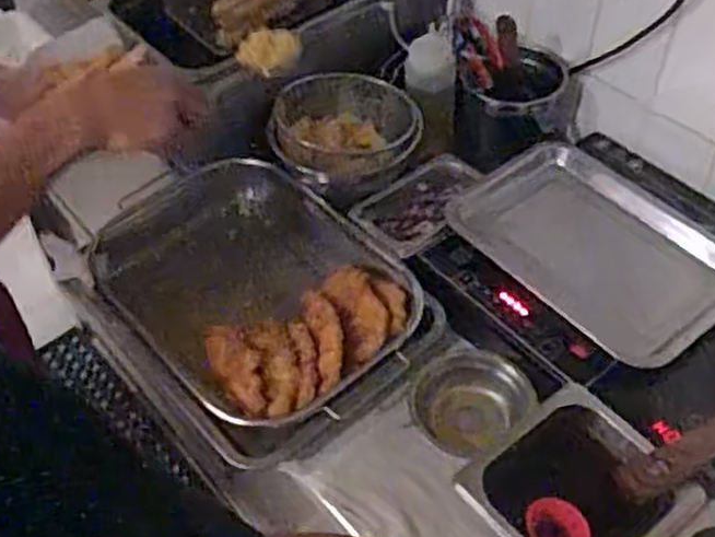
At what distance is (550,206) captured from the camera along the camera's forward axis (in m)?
1.012

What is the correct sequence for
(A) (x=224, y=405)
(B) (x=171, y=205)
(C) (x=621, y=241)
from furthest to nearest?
(B) (x=171, y=205) → (C) (x=621, y=241) → (A) (x=224, y=405)

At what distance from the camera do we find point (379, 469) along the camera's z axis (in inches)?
33.12

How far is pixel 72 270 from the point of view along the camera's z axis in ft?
3.244

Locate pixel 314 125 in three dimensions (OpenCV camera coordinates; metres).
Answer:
(-0.062, -0.204, 1.170)

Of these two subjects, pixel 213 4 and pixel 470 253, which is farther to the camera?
pixel 213 4

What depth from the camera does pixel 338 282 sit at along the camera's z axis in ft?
3.222

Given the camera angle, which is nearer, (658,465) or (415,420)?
(658,465)

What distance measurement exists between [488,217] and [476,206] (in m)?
0.023

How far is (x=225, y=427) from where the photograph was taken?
2.822ft

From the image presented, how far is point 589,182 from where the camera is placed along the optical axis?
1032mm

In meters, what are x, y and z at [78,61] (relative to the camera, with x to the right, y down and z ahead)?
(-0.349, -0.258, 1.020)

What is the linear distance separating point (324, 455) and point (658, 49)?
2.004ft

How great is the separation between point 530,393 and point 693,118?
399 millimetres

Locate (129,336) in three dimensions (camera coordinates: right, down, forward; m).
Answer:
(-0.267, 0.079, 0.954)

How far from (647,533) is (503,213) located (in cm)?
41.3

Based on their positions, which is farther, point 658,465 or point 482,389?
point 482,389

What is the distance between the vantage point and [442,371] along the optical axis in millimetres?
915

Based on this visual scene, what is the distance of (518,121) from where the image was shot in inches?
43.49

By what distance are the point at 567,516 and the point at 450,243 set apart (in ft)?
1.178

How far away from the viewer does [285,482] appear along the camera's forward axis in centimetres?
83.6

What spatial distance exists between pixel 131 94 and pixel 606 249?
619mm

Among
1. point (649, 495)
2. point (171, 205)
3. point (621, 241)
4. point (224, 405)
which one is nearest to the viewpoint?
point (649, 495)
